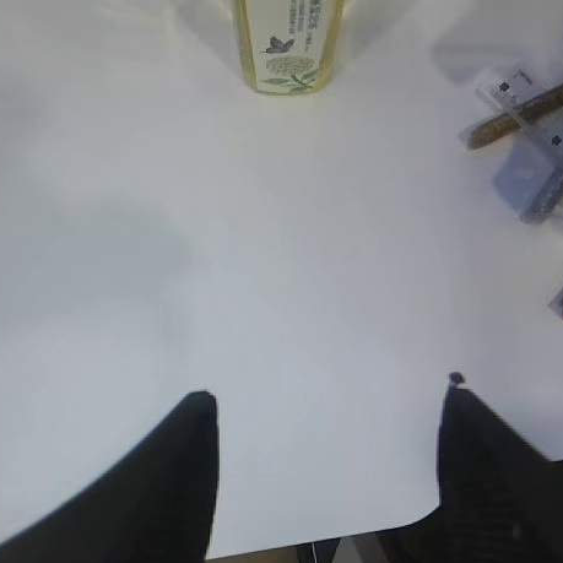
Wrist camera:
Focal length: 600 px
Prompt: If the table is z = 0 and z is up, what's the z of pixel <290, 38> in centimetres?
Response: It's 8.3 centimeters up.

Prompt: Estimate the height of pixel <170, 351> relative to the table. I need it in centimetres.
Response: It's 0.0 centimeters up.

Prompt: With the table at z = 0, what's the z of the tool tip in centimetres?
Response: The tips are 27.4 centimeters up.

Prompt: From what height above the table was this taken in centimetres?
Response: It's 39.7 centimeters up.

